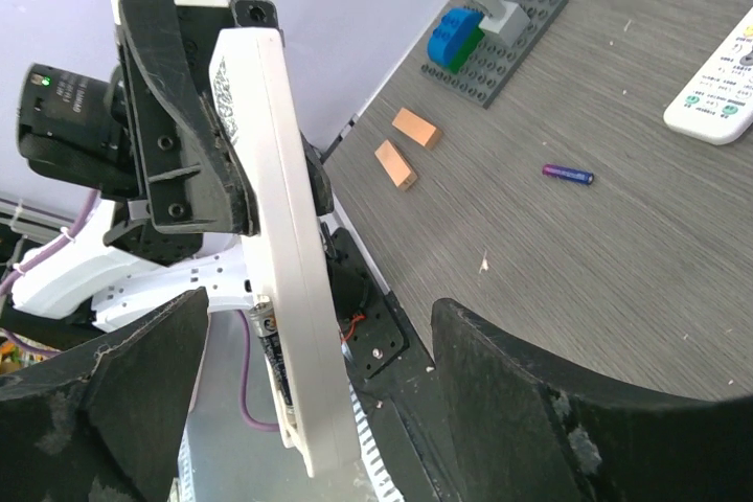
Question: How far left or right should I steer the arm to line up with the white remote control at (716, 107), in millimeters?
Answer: 273 millimeters to the right, roughly.

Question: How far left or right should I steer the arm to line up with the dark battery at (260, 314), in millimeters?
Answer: 19 millimeters to the left, roughly.

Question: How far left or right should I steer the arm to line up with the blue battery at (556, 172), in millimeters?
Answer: 206 millimeters to the right, roughly.

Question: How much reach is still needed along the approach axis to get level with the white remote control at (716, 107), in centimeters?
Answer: Roughly 19.4 centimeters.

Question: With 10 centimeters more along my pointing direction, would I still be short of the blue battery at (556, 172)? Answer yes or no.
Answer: Yes

